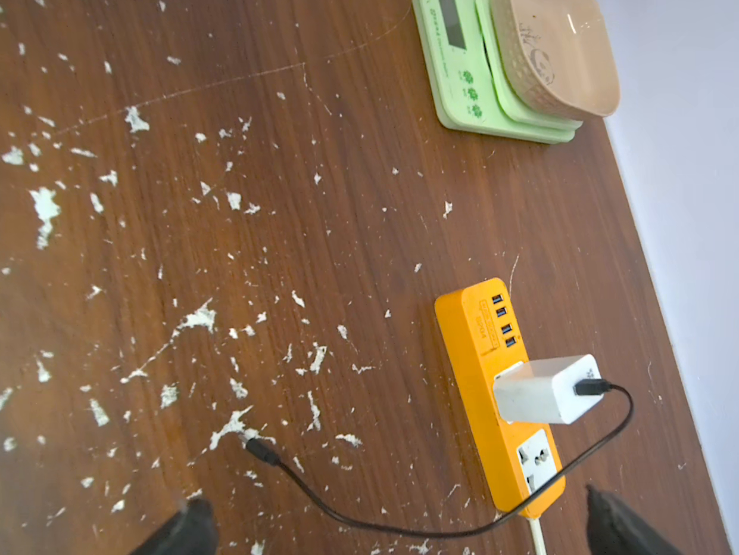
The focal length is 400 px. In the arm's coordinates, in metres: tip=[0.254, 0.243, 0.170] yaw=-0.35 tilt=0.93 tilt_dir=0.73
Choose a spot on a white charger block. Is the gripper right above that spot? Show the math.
White charger block: at (536, 396)
Spot straight below the gripper: (242, 475)
Error right in the image ≈ 0.160 m
Error up in the image ≈ 0.043 m
Image right, in the arm's axes = (cos(yaw), sin(yaw)) = (cos(-0.35), sin(-0.35)) = (0.939, -0.343)
Image up, in the arm's axes = (-sin(yaw), cos(yaw)) = (0.343, 0.939)
Move = error right * image right + error up * image up = 0.160 * (0.939, -0.343) + 0.043 * (0.343, 0.939) = (0.165, -0.015) m
Target = tip + move = (0.254, 0.243) + (0.165, -0.015) = (0.419, 0.228) m
Distance to move = sqrt(0.165^2 + (-0.015)^2) = 0.166 m
Lined up (within 0.02 m)? 0.166 >= 0.02, so no
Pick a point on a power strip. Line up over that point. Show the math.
Power strip: at (480, 329)
Spot straight below the gripper: (242, 475)
Error right in the image ≈ 0.149 m
Error up in the image ≈ 0.090 m
Image right, in the arm's axes = (cos(yaw), sin(yaw)) = (cos(-0.35), sin(-0.35)) = (0.939, -0.343)
Image up, in the arm's axes = (-sin(yaw), cos(yaw)) = (0.343, 0.939)
Move = error right * image right + error up * image up = 0.149 * (0.939, -0.343) + 0.090 * (0.343, 0.939) = (0.171, 0.033) m
Target = tip + move = (0.254, 0.243) + (0.171, 0.033) = (0.425, 0.276) m
Distance to move = sqrt(0.171^2 + 0.033^2) = 0.174 m
Lined up before moving (within 0.02 m)? 0.174 >= 0.02, so no
